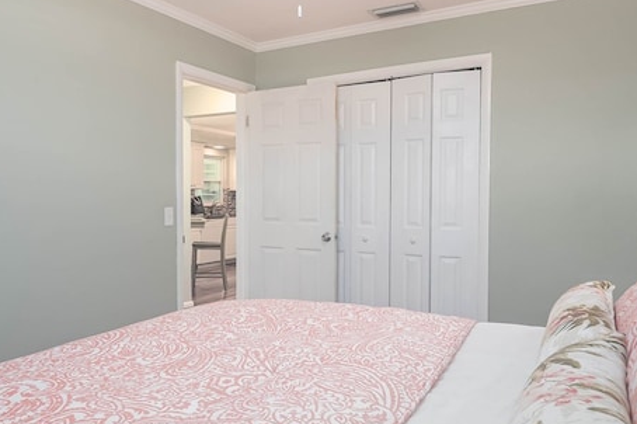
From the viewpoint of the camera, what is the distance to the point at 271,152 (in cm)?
387

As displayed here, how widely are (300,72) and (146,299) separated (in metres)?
2.12

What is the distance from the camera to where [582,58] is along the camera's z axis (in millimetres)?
2997

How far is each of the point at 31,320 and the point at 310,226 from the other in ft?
6.47

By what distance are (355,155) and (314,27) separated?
102cm

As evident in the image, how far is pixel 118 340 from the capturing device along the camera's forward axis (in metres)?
1.57

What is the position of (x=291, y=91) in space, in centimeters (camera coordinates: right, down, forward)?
(-22, -95, 376)

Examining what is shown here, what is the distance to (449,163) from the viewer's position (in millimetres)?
3413

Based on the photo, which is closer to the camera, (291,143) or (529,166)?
(529,166)

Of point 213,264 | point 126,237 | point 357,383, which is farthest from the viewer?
point 213,264

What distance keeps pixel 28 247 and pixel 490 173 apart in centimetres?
279

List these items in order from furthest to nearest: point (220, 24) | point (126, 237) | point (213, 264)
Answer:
point (213, 264) → point (220, 24) → point (126, 237)

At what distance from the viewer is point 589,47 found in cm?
298

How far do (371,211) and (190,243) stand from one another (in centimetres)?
332

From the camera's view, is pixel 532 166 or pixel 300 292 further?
pixel 300 292

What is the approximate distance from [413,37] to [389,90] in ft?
1.34

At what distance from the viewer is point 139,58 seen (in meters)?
2.98

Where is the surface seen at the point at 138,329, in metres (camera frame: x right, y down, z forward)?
(-0.64, 0.42, 1.71)

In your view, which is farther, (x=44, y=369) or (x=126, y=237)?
(x=126, y=237)

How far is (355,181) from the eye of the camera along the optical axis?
12.4 feet

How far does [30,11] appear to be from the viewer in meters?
2.36

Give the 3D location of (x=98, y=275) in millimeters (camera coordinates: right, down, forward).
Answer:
(-1283, 371, 2774)

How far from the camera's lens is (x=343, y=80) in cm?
375
